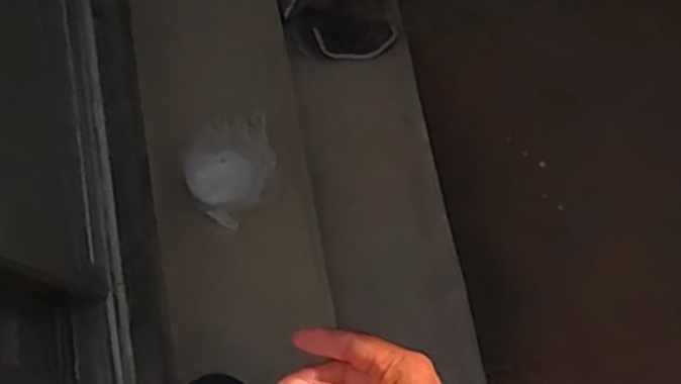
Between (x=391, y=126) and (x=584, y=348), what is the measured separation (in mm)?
682

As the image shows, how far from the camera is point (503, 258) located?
6.083 feet

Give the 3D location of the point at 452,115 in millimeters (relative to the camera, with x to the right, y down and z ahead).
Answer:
(299, -204, 1951)

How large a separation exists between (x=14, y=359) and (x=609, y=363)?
4.179ft

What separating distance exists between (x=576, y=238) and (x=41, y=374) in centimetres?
118.4

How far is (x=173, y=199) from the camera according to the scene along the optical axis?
4.878 ft

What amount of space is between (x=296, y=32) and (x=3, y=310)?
0.90 m

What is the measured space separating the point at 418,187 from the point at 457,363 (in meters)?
0.39

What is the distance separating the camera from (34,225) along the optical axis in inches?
47.49

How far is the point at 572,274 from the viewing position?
171.0 centimetres

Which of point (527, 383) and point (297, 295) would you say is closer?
point (297, 295)

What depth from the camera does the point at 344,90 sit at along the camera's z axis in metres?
1.71

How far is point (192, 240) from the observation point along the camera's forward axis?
147.5cm

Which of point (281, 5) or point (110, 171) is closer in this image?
point (110, 171)

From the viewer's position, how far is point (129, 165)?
4.581 feet

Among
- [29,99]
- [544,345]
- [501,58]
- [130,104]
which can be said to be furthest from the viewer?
[501,58]

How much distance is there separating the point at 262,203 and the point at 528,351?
0.75m

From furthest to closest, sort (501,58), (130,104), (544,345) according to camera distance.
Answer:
(501,58)
(544,345)
(130,104)

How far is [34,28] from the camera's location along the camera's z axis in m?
1.26

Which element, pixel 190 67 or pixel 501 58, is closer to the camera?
pixel 190 67

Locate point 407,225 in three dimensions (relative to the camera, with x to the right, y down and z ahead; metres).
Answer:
(0.147, 0.074, 1.594)

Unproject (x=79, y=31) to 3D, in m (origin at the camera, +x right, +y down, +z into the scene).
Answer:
(-0.505, -0.310, 1.409)

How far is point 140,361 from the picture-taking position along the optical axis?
131.3 centimetres
